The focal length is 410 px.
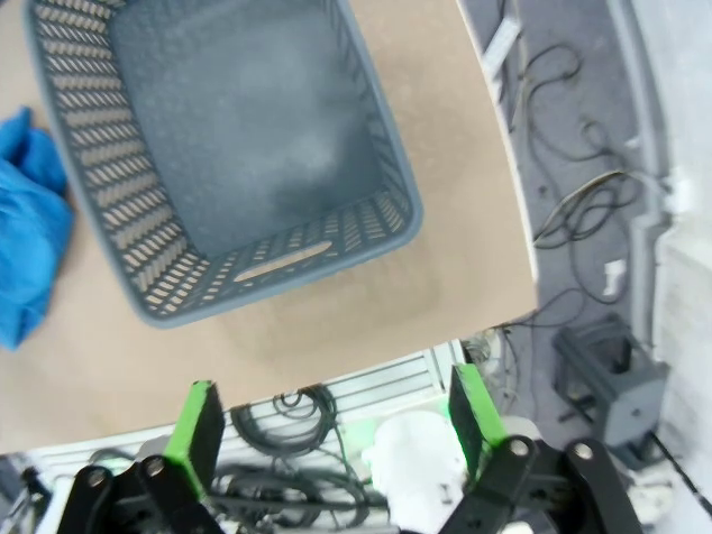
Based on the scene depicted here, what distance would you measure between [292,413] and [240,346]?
0.258 m

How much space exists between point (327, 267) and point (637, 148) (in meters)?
1.473

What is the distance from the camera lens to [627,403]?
43.58 inches

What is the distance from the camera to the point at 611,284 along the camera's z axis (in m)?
1.405

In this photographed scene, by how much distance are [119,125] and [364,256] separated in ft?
0.825

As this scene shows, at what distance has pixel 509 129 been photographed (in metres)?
1.179

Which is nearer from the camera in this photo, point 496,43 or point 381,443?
point 381,443

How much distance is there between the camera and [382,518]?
75.0 centimetres

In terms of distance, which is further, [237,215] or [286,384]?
[286,384]

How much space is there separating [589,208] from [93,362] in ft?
4.869

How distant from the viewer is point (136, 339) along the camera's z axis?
1.390ft

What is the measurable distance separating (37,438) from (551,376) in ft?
5.709

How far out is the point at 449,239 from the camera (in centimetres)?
39.2

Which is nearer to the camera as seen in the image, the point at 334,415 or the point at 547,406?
the point at 334,415

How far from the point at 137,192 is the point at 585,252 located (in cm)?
147.0

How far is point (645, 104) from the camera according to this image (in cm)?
112.3

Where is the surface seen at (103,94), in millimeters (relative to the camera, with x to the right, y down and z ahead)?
(-220, -153, 287)

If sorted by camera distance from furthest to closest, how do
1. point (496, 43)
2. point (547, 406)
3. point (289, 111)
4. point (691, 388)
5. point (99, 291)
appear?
point (547, 406) > point (691, 388) > point (496, 43) > point (99, 291) > point (289, 111)

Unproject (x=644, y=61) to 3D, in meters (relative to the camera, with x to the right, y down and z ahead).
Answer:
(1.015, -0.739, 1.043)

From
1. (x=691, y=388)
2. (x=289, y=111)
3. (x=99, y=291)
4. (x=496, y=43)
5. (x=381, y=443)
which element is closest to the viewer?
(x=289, y=111)

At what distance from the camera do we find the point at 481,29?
1.064m

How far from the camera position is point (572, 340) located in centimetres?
138.7

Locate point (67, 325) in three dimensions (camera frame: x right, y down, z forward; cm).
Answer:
(-36.1, 7.1, 41.6)
